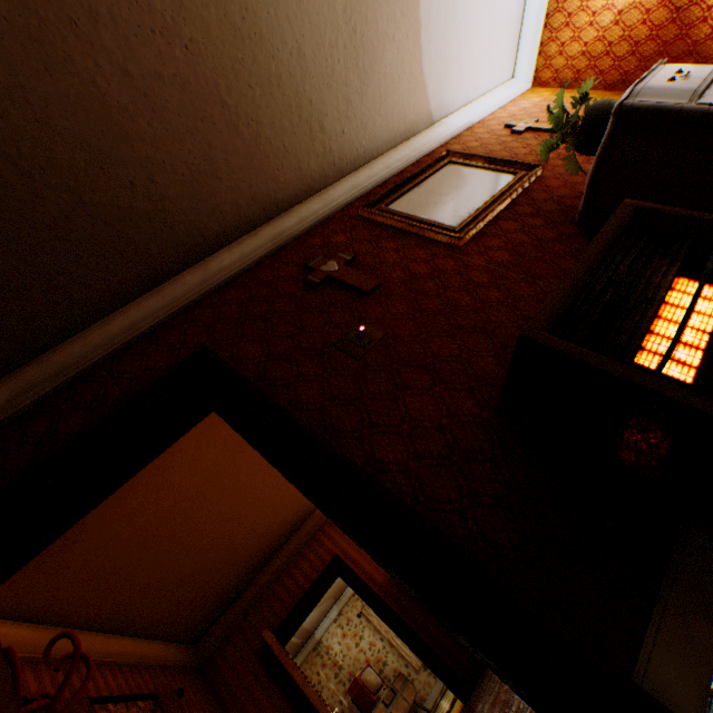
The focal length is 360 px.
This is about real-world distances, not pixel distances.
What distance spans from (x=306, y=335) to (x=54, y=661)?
3.61 m

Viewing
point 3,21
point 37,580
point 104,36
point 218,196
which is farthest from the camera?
point 37,580

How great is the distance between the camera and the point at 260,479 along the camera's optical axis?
4.58 meters

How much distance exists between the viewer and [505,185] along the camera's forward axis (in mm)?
3076

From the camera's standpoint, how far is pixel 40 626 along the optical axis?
9.79 feet

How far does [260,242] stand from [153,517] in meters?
2.83

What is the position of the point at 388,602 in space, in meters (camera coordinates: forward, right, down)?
(5.32, 0.47, 3.67)

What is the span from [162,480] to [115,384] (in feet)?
5.40

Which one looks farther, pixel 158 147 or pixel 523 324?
pixel 158 147

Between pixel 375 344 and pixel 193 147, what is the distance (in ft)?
5.79

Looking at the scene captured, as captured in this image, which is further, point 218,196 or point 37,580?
point 37,580

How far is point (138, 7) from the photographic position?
6.06 ft

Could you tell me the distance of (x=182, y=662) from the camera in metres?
4.65

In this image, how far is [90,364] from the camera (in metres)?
2.21

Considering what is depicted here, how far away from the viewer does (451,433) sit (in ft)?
5.39

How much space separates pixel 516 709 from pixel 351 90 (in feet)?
16.2

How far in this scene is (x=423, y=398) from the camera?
179cm

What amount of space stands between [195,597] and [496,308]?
5163mm

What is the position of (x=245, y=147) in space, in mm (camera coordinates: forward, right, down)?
(2578, -802, -1511)

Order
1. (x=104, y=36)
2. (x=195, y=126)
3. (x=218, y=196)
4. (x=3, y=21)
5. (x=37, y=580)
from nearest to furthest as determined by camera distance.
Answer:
(x=3, y=21), (x=104, y=36), (x=195, y=126), (x=218, y=196), (x=37, y=580)

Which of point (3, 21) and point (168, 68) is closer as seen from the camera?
point (3, 21)

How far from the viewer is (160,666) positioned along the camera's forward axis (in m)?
4.26

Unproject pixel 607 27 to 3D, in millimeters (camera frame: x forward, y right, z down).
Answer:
(4125, 2907, -3809)
